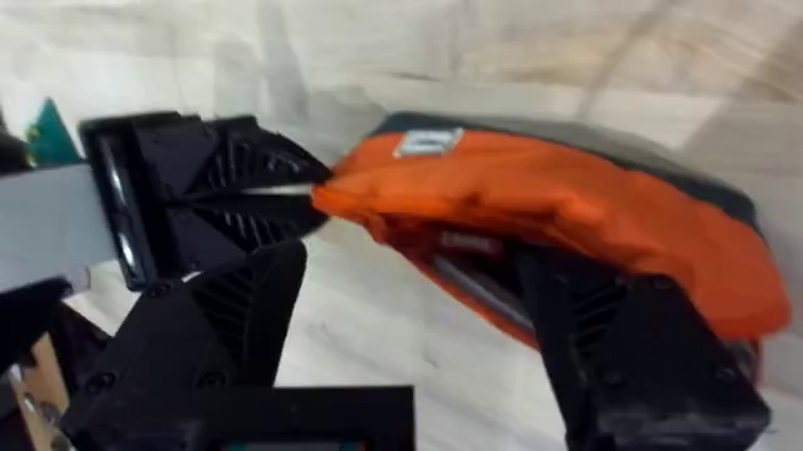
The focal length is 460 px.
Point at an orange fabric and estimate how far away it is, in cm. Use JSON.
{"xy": [522, 187], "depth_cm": 18.3}
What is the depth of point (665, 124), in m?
0.22
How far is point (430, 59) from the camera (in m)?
0.28
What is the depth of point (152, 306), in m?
0.13
